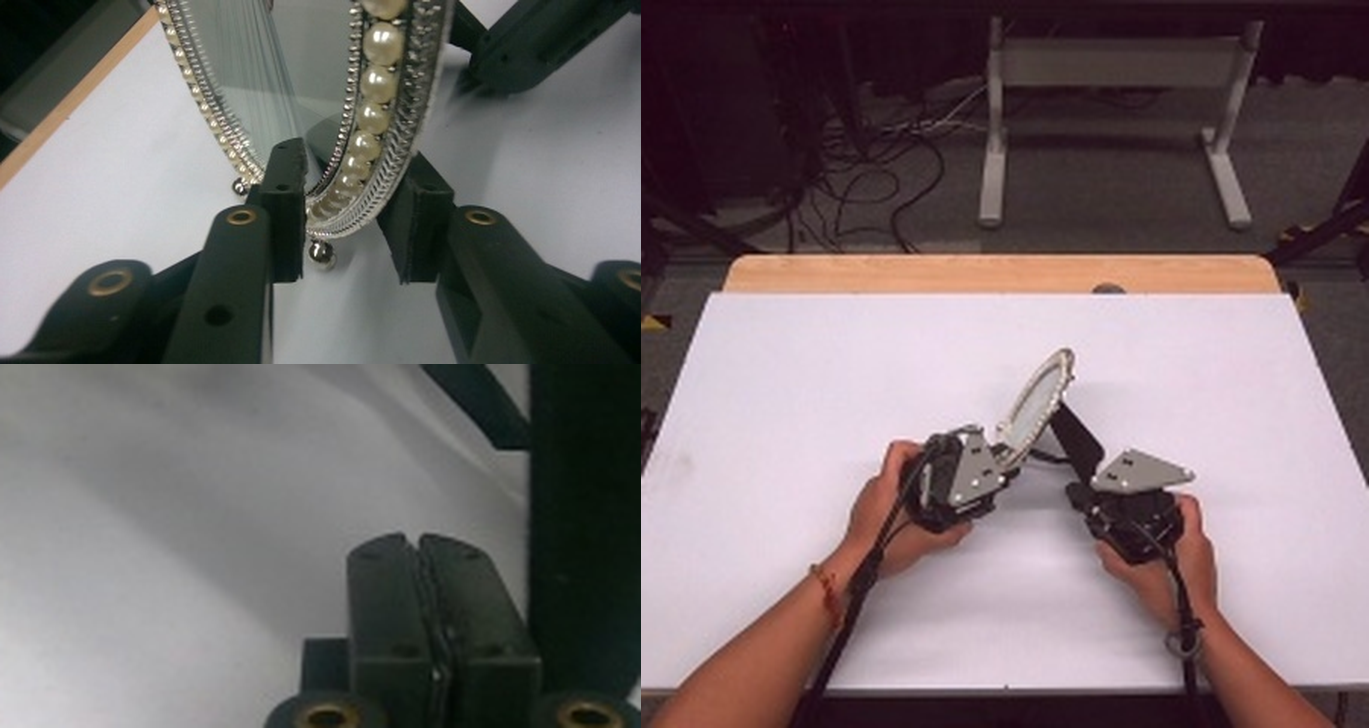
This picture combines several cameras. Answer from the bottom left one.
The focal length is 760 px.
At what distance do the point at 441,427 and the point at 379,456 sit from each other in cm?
1.5

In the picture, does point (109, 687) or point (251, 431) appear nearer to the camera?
point (109, 687)

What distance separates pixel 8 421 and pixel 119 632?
55 millimetres

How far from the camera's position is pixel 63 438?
14.8cm

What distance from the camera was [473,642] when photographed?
7.3cm

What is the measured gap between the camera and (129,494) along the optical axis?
141mm

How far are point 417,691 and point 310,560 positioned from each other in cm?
6.3

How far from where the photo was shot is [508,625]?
7.6 cm

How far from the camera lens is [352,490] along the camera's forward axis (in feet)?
0.47

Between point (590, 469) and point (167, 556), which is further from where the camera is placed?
point (167, 556)

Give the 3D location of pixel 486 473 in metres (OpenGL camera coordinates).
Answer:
(0.032, 0.014, -0.145)

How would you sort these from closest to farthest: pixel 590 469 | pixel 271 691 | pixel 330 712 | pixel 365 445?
pixel 330 712, pixel 590 469, pixel 271 691, pixel 365 445

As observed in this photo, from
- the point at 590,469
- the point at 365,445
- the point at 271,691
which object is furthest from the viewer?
the point at 365,445

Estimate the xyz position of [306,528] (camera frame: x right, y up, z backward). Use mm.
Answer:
(-2, 3, -137)

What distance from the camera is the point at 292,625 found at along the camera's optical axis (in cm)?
12.5

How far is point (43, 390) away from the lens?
0.513ft

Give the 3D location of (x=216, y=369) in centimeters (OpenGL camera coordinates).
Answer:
(-2.2, 3.7, -16.0)

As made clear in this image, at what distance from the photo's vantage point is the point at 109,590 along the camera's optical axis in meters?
0.13

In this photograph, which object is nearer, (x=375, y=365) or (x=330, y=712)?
(x=330, y=712)

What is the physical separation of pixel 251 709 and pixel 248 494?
4.3 cm

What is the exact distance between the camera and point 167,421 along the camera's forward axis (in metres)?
0.15

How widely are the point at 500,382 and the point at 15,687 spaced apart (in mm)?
103

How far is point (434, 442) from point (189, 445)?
0.05 meters
